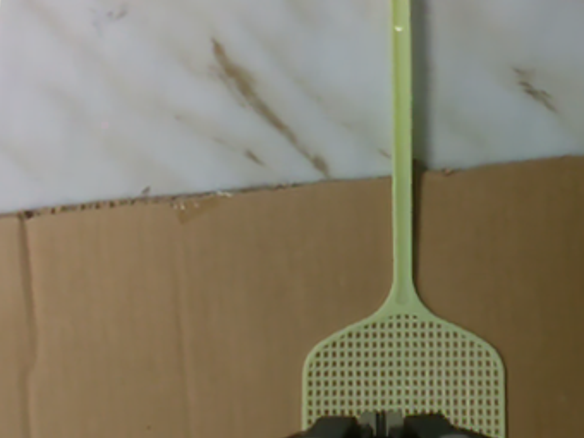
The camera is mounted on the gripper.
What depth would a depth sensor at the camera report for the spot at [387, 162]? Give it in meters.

0.421

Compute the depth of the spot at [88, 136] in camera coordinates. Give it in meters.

0.443

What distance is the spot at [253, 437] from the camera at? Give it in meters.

0.427

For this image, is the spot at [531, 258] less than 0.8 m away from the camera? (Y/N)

Y.

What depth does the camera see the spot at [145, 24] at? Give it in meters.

0.438

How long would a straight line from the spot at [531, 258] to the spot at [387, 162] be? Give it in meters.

0.094

